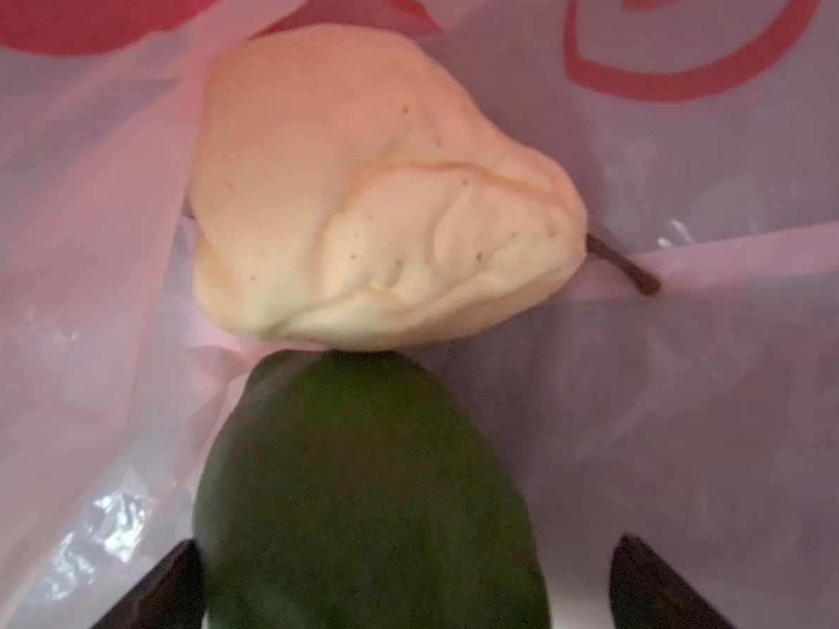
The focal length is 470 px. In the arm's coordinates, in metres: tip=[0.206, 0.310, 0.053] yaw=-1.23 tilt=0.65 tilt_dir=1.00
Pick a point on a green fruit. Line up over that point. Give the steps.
Green fruit: pixel (379, 612)
Going straight down, the gripper lands at: (397, 568)
Offset right in the image ~ 0.005 m, ignoring height (the point only appears left of the landing spot because of the viewpoint)
Offset up in the image ~ 0.002 m
Image right, in the arm's axes = (cos(yaw), sin(yaw)) = (cos(-1.23), sin(-1.23)) = (0.334, -0.942)
Image up, in the arm's axes = (-sin(yaw), cos(yaw)) = (0.942, 0.334)
Move = offset right * image right + offset up * image up = 0.005 * (0.334, -0.942) + 0.002 * (0.942, 0.334) = (0.004, -0.004) m
Goal = tip + move = (0.206, 0.310) + (0.004, -0.004) = (0.210, 0.306) m
Distance to move = sqrt(0.004**2 + (-0.004)**2) = 0.006 m
Already lined up (within 0.02 m)? 0.006 < 0.02, so yes
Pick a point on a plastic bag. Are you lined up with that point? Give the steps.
Plastic bag: pixel (819, 419)
Going straight down, the gripper lands at: (397, 568)
Offset right in the image ~ 0.079 m
Offset up in the image ~ 0.026 m
Image right, in the arm's axes = (cos(yaw), sin(yaw)) = (cos(-1.23), sin(-1.23)) = (0.334, -0.942)
Image up, in the arm's axes = (-sin(yaw), cos(yaw)) = (0.942, 0.334)
Move = offset right * image right + offset up * image up = 0.079 * (0.334, -0.942) + 0.026 * (0.942, 0.334) = (0.051, -0.066) m
Goal = tip + move = (0.206, 0.310) + (0.051, -0.066) = (0.257, 0.244) m
Distance to move = sqrt(0.051**2 + (-0.066)**2) = 0.083 m
Lined up (within 0.02 m)? 0.083 >= 0.02, so no
